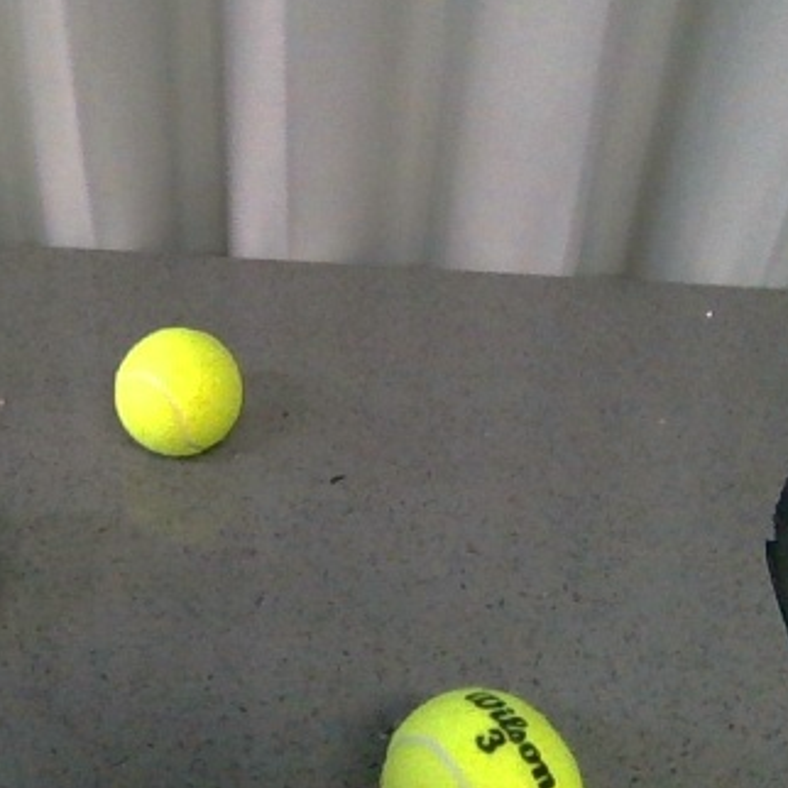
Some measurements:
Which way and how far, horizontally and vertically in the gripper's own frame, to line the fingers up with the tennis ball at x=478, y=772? The gripper should go 5.8 cm right and 22.3 cm down.
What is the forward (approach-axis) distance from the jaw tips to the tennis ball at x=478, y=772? It's 11.2 cm.
